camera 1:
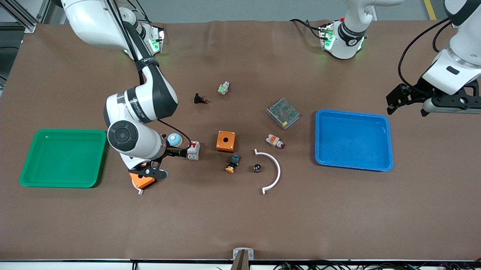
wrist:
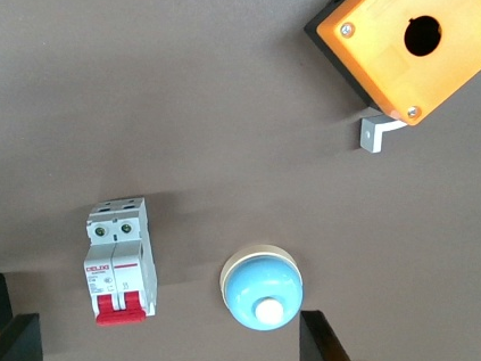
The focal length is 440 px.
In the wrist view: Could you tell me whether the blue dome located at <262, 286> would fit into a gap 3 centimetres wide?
no
